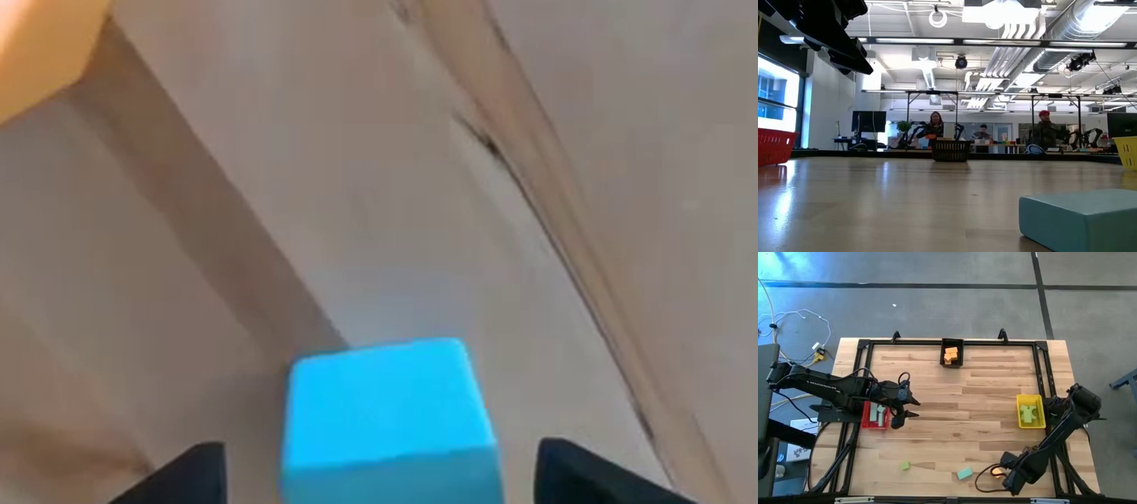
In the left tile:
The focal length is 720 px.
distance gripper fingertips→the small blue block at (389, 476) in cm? I estimate 1.3 centimeters.
